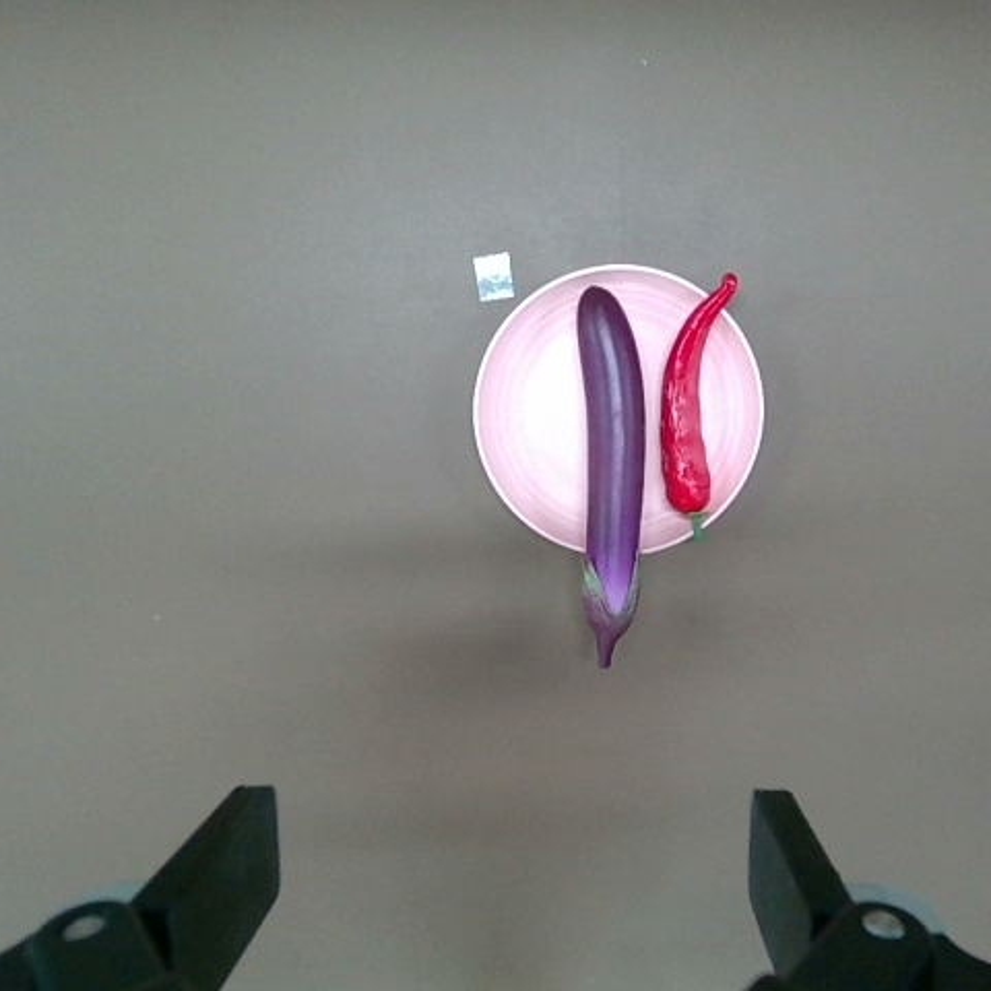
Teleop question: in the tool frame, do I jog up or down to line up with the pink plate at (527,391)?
Up
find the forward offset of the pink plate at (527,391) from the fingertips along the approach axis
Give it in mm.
403 millimetres
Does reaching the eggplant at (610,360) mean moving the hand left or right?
Right
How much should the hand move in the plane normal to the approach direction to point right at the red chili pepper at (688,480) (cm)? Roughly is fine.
Right 9 centimetres / up 5 centimetres
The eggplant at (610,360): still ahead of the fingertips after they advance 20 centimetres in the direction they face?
Yep
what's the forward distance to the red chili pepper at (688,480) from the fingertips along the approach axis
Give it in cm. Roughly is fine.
38 centimetres
